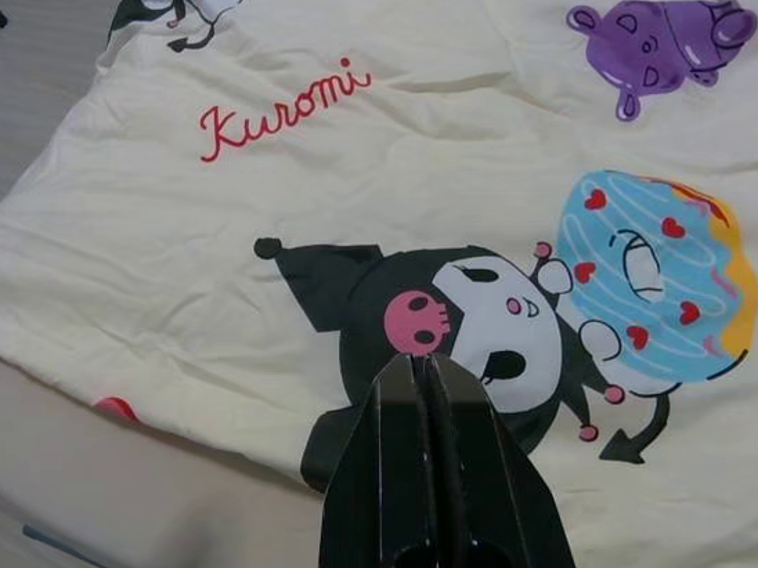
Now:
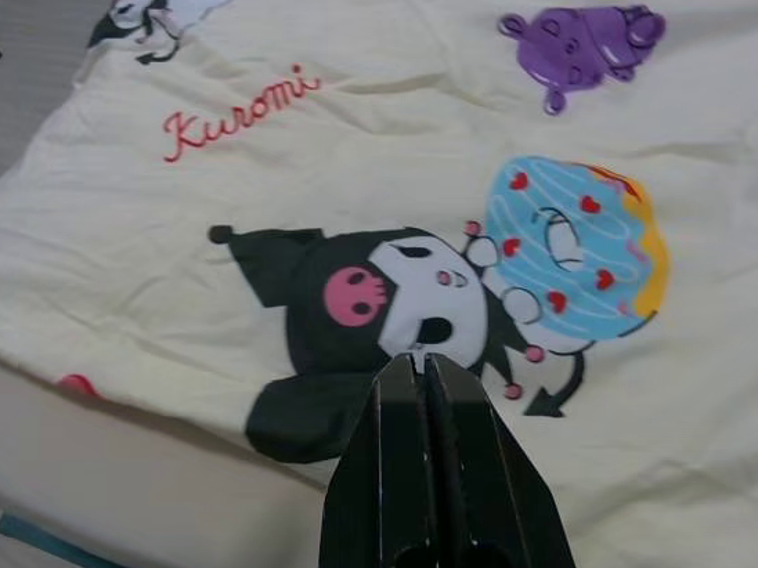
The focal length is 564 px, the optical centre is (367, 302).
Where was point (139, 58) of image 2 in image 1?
[170, 44]
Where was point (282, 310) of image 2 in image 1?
[336, 335]
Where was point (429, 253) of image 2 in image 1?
[497, 277]
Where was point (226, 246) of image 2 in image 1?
[274, 262]
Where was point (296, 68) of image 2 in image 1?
[345, 61]
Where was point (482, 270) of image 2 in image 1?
[555, 298]
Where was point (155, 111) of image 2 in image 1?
[190, 104]
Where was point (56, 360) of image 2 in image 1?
[91, 378]
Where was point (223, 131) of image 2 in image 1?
[265, 130]
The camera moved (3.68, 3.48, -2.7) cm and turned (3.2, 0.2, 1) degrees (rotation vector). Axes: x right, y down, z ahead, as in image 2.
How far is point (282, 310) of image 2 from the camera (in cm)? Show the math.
In image 1: (336, 335)
Lens distortion: small
Without the rotation = (336, 335) rotated by (-3.2, -0.2, -1) degrees = (335, 367)
Disparity in y = 367 - 310 = 57 px
Pixels from centre = 367 - 302 = 65 px
Depth = (focal length * move down - pixels from centre * move ahead) / disparity = (564 * 3.48 - 65 * (-2.7)) / 57 = (1962.72 - (-175.5)) / 57 = 2138.22 / 57 = 37.5 cm
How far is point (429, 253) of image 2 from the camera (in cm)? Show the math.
In image 1: (497, 277)
Lens distortion: small
Without the rotation = (497, 277) rotated by (-3.2, -0.2, -1) degrees = (495, 306)
Disparity in x = 495 - 429 = 66 px
Pixels from centre = 495 - 367 = 128 px
Depth = (focal length * move right - pixels from centre * move ahead) / disparity = (564 * 3.68 - 128 * (-2.7)) / 66 = (2075.52 - (-345.6)) / 66 = 2421.12 / 66 = 36.7 cm
